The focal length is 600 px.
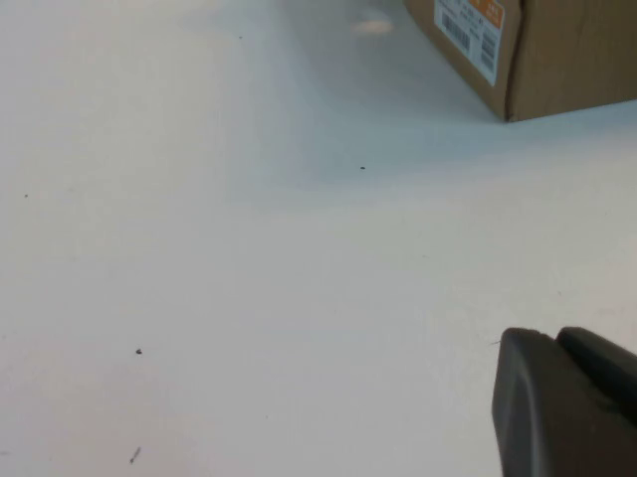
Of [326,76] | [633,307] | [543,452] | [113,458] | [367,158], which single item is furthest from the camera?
[326,76]

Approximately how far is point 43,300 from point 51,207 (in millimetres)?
78

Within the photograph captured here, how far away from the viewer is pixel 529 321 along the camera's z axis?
27.6cm

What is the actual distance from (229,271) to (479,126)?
195 millimetres

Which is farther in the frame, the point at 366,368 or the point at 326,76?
the point at 326,76

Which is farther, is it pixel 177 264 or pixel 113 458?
pixel 177 264

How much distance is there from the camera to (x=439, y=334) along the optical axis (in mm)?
273

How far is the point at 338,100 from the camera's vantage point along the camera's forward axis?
42.9cm

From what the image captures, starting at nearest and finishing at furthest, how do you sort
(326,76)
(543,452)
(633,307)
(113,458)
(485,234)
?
(543,452) → (113,458) → (633,307) → (485,234) → (326,76)

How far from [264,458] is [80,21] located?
475 millimetres

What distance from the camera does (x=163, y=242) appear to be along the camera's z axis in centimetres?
33.0

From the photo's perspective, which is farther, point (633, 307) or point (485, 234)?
point (485, 234)

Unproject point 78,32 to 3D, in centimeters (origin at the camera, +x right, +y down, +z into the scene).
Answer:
(-20.9, -19.5, 53.9)

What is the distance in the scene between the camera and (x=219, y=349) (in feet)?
0.899

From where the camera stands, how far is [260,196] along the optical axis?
355 mm

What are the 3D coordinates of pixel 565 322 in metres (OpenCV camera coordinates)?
(0.113, 0.032, 0.274)

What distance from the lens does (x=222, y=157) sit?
1.267 feet

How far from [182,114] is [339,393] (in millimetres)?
256

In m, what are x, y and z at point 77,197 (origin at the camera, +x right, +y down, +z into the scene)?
(-0.142, -0.033, 0.364)

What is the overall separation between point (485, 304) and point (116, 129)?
0.907 feet

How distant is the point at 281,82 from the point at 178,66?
0.297 ft

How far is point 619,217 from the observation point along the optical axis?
0.323 m

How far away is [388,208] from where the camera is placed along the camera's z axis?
34.0 cm
